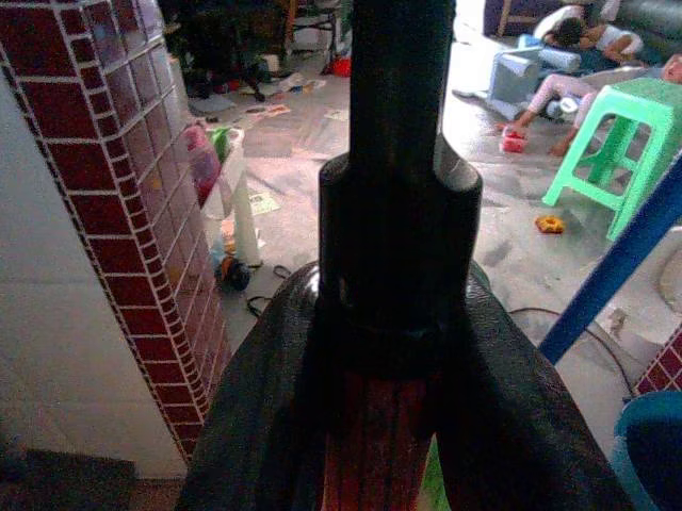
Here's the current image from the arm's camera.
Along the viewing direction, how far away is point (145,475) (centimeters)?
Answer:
Approx. 78.1 centimeters.
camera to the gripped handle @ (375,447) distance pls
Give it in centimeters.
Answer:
Approx. 7.7 centimeters.
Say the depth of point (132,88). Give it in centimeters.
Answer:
Approx. 39.7 centimeters.
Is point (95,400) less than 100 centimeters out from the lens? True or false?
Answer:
True.
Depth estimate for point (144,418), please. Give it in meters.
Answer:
Approx. 0.651 meters.
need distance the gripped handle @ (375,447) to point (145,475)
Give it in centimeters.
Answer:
Approx. 87.3 centimeters.
